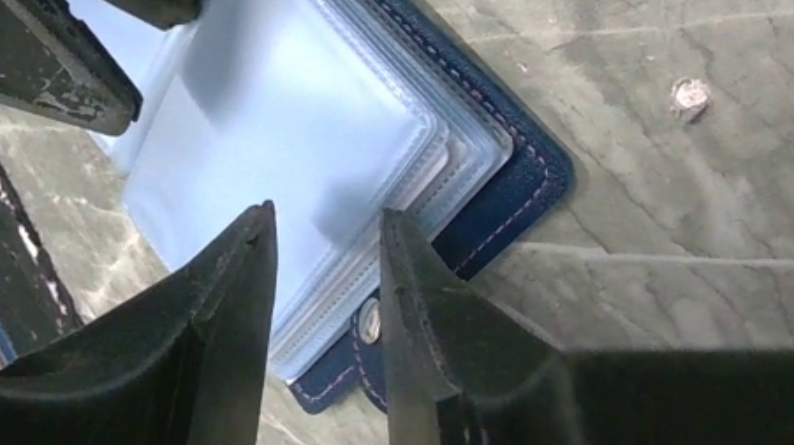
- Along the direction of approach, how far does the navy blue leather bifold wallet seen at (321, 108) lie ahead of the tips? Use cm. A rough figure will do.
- ~2 cm
